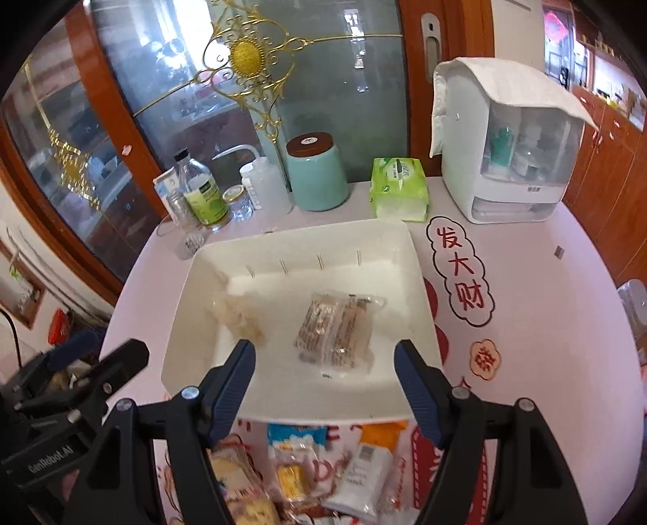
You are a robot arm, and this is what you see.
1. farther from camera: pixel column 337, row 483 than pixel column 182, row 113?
No
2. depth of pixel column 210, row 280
~369 mm
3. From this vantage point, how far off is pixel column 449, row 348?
~286 mm
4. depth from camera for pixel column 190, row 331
~305 mm
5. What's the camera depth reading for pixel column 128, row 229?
~707 mm
